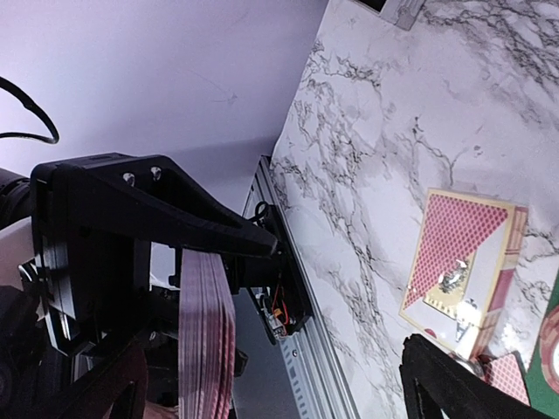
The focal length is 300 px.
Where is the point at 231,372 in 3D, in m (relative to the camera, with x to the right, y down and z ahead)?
(-0.011, 0.046, 0.075)

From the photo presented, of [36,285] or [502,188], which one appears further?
[502,188]

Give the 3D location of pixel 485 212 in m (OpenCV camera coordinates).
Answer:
(0.115, 0.003, 0.135)

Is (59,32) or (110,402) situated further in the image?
(59,32)

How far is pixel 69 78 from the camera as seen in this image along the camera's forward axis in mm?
379

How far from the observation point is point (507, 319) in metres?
0.127

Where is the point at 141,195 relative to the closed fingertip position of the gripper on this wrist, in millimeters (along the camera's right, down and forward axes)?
(-48, -56, 8)

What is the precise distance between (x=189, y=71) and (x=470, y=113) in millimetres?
401

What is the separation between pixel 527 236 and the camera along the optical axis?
12.4cm

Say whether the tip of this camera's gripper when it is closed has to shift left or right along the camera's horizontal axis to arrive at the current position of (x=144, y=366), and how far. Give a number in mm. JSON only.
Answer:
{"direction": "left", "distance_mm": 47}

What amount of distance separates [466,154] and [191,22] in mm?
397

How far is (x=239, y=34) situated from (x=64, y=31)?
0.898ft

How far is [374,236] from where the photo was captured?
0.254m

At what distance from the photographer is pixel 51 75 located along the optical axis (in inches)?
14.30

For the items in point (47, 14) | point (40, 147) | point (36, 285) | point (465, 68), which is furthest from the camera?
point (40, 147)

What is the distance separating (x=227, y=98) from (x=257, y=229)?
0.408m

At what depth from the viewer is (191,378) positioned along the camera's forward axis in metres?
0.076

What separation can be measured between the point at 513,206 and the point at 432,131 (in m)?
0.095

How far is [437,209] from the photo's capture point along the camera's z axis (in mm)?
169

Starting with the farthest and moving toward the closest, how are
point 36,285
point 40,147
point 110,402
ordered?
point 40,147 > point 36,285 > point 110,402

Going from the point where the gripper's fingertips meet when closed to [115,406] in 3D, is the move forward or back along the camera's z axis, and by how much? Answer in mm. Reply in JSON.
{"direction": "back", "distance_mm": 18}

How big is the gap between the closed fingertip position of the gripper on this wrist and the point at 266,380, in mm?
431

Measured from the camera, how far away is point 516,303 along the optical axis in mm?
124

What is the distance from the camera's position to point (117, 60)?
38.5 centimetres

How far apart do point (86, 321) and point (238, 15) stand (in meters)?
0.427

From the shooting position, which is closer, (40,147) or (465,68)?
(465,68)

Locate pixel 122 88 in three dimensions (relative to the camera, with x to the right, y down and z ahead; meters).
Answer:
(-0.241, -0.191, 0.420)
